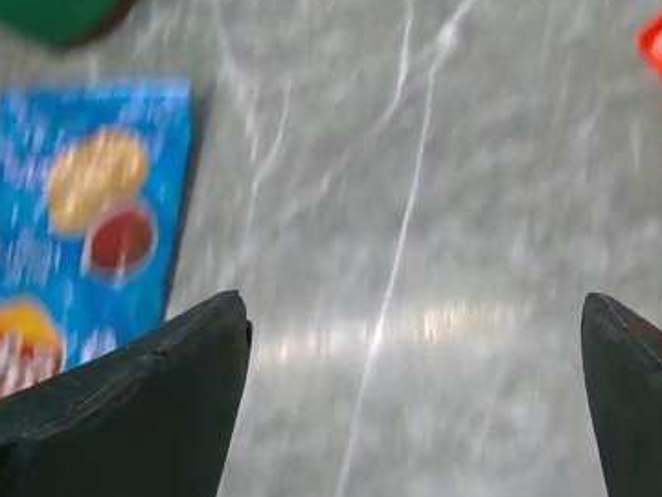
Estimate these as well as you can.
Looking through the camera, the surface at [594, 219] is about 15 inches away.
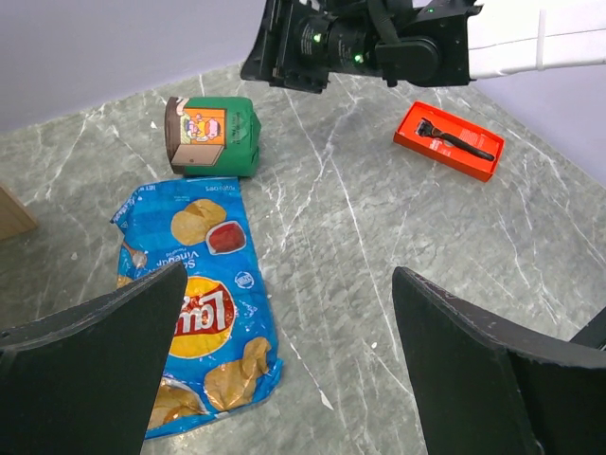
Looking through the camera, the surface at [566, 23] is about 10 inches away.
